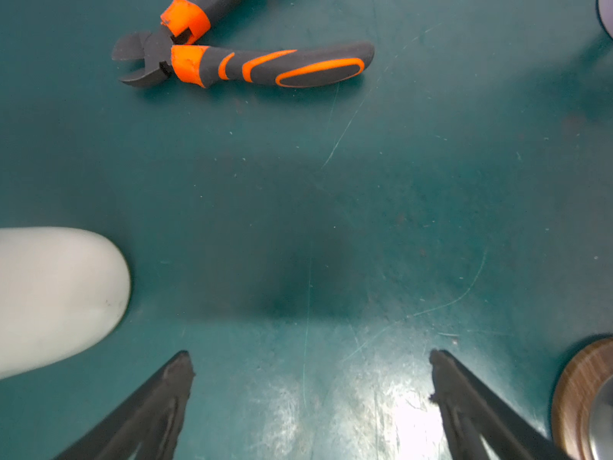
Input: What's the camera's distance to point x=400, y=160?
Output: 160mm
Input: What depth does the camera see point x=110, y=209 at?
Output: 159mm
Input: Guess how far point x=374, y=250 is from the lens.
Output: 155mm
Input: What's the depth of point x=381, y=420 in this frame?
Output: 147mm
